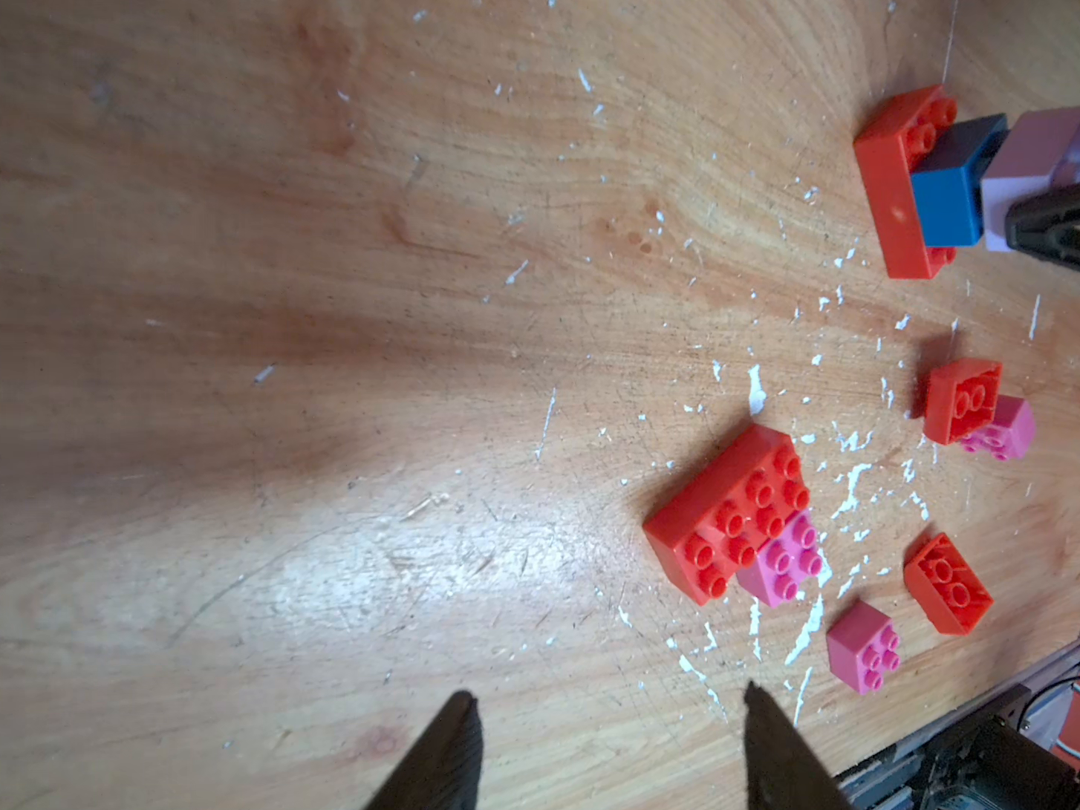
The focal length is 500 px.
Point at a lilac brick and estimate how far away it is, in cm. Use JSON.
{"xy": [786, 561], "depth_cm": 20.1}
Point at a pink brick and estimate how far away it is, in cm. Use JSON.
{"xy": [860, 635], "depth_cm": 26.9}
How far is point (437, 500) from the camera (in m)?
0.144
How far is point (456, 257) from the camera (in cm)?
13.1
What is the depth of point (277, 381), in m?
0.117
